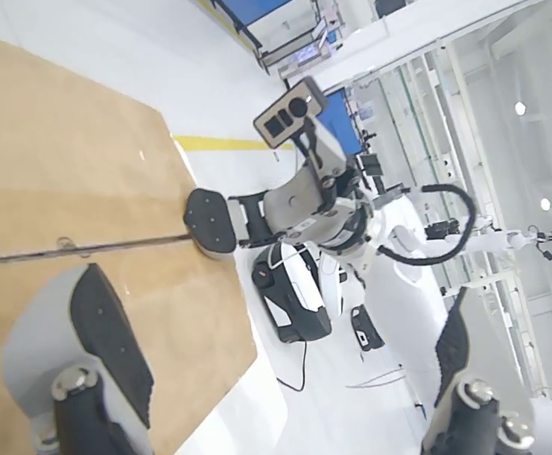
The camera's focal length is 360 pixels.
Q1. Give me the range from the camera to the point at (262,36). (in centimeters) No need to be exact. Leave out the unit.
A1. 524

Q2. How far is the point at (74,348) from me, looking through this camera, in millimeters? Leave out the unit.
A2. 82

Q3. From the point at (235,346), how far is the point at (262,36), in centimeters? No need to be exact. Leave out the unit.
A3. 565

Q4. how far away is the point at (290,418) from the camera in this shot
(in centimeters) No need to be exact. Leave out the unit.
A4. 204

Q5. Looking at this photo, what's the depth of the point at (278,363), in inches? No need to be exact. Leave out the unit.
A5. 87

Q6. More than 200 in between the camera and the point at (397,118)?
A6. yes

